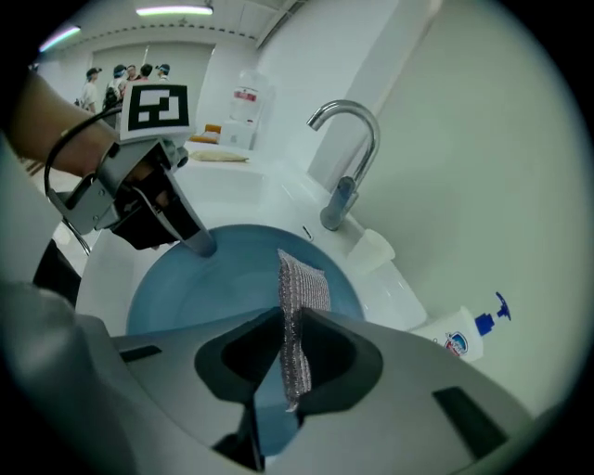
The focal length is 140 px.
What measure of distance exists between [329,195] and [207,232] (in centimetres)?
35.4

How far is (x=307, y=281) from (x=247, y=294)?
8.3cm

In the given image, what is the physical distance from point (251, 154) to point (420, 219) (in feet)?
2.20

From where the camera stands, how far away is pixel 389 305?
0.791 feet

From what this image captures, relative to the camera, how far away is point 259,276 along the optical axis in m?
0.17

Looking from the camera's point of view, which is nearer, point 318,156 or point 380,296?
point 380,296

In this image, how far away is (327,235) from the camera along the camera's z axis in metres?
0.32

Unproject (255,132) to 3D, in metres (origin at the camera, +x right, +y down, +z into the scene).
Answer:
(-0.341, -0.942, 1.054)

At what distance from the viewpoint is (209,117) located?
2.19 metres

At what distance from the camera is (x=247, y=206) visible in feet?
1.58

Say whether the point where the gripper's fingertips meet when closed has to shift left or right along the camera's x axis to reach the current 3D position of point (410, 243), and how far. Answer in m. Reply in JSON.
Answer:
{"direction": "right", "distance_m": 0.349}

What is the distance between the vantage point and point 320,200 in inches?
16.12

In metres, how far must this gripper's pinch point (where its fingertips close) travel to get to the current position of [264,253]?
0.08

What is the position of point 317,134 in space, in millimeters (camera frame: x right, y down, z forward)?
(85, -370, 434)

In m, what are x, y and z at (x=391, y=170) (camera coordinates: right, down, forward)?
(0.316, -0.221, 0.378)

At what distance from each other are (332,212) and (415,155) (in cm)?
35.6

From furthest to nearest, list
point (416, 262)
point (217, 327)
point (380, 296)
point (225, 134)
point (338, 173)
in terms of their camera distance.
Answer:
point (225, 134), point (338, 173), point (416, 262), point (380, 296), point (217, 327)

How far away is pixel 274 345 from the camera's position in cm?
9.2

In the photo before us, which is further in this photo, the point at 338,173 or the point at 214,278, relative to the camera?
the point at 338,173

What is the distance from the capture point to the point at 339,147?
1.509 ft

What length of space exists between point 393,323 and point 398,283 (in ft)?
0.27

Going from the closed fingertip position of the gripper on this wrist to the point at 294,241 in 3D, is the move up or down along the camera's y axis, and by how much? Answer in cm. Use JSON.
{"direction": "up", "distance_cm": 4.8}

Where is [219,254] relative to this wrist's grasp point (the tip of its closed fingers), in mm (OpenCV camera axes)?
(-82, -33, 49)

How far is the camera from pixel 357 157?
18.80 inches

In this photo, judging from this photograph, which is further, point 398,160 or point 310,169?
point 310,169

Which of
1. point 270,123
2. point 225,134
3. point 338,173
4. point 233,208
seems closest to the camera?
point 233,208

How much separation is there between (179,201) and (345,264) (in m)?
0.28
